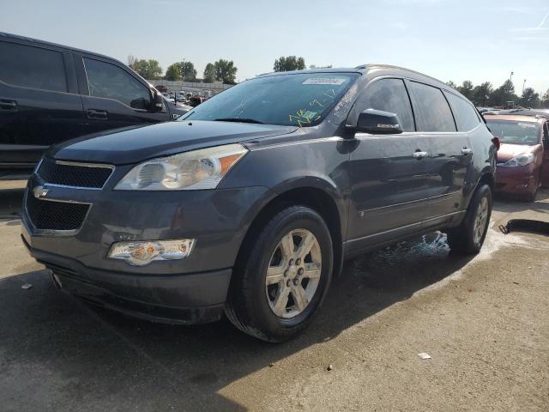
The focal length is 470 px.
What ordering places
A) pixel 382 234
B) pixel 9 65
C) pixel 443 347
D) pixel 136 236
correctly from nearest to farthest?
pixel 136 236
pixel 443 347
pixel 382 234
pixel 9 65

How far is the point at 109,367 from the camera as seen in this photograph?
97.7 inches

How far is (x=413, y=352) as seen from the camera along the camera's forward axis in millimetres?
2867

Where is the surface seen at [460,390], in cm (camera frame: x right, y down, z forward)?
(98, 97, 249)

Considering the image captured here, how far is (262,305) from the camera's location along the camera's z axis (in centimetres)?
261

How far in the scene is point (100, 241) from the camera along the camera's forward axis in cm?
235

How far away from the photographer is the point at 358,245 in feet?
11.1

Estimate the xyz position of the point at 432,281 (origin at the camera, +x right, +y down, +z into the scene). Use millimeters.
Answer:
(1408, 675, 4195)

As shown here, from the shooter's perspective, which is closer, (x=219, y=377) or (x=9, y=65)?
(x=219, y=377)

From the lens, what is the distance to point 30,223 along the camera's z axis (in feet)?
9.03

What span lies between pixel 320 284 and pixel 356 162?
2.80 feet

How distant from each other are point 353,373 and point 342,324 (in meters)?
0.62

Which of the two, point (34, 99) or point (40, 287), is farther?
point (34, 99)

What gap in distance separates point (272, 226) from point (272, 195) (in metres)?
0.17

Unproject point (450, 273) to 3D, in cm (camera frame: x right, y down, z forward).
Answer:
(167, 64, 447)

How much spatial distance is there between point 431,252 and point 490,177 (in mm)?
1042

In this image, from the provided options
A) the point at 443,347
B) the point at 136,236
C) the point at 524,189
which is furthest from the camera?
the point at 524,189

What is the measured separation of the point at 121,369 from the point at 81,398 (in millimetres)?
281

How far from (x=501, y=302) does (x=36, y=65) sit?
18.6ft

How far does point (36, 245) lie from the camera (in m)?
2.64

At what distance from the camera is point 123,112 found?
645 cm

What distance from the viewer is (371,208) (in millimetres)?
3354

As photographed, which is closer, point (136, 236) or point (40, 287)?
point (136, 236)
